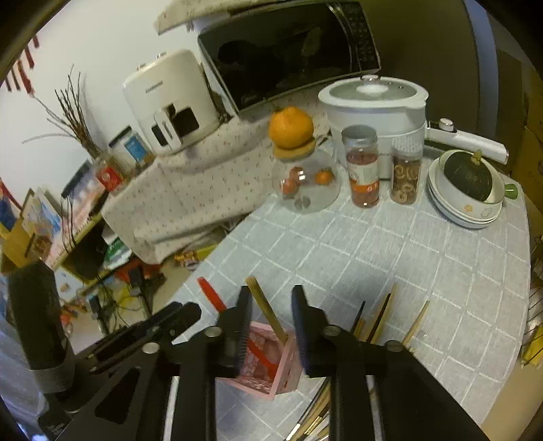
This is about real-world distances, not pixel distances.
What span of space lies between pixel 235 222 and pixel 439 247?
1.986 feet

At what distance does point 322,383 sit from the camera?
22.2 centimetres

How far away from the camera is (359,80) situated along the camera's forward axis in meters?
0.349

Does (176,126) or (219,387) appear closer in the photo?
(219,387)

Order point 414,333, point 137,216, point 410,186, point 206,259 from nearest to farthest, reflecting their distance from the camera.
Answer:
point 414,333, point 410,186, point 206,259, point 137,216

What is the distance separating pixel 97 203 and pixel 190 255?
428 millimetres

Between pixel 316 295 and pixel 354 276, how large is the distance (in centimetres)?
6.6

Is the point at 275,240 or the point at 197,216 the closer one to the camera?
the point at 275,240

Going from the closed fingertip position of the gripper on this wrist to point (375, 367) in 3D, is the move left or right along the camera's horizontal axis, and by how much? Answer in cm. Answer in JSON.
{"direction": "right", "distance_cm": 3.9}

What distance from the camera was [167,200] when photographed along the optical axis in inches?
23.20

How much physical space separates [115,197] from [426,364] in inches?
33.73

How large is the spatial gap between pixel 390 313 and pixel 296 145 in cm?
30.2

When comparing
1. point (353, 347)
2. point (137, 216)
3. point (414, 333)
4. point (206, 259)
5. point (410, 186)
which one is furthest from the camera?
point (137, 216)

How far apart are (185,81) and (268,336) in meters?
0.600

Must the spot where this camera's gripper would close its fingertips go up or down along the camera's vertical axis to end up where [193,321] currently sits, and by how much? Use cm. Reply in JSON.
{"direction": "down", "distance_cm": 3.4}

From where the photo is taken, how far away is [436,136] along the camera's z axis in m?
0.285

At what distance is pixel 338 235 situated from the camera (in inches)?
13.89

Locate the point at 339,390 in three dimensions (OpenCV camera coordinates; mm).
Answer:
(21, 48, 51)

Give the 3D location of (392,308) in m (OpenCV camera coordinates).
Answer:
(0.168, 0.098, 0.249)

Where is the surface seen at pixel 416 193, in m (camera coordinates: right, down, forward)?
(0.267, -0.083, 0.317)

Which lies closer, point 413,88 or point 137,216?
point 413,88

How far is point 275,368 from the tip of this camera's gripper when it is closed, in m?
0.165

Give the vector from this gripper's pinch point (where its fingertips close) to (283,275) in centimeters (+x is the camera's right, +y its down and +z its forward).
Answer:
(1.7, 2.5, 21.7)

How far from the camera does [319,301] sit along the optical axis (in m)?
0.297

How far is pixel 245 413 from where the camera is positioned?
22.4cm

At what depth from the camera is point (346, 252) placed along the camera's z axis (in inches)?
12.92

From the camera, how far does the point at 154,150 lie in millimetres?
520
